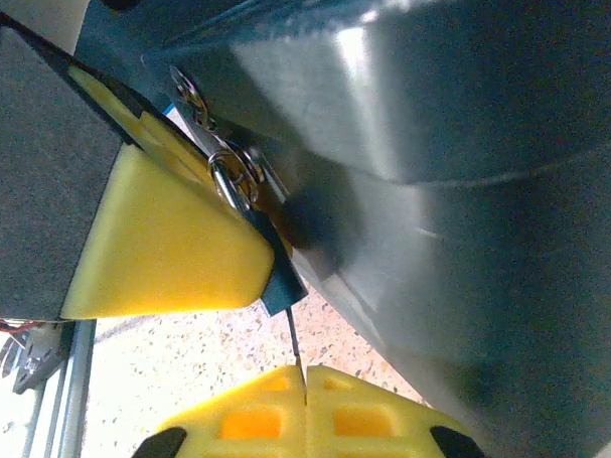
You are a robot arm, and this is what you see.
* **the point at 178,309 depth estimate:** 8.2 centimeters
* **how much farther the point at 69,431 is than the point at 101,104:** 18.5 centimeters
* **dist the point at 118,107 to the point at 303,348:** 12.4 centimeters
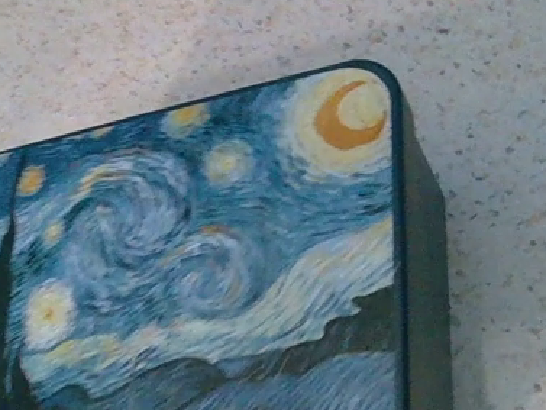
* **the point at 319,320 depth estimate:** 13.7 centimeters
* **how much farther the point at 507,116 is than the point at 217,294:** 6.6 centimeters
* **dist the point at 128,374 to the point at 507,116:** 16.0 centimeters
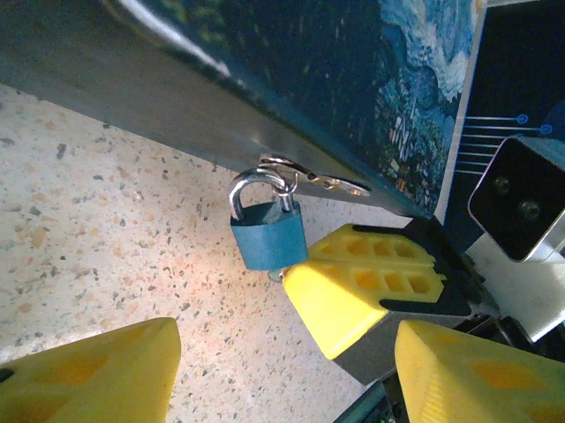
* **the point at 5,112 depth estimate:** 8.3 centimeters
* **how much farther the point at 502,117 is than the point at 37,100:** 57.4 centimeters
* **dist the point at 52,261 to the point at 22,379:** 4.5 centimeters
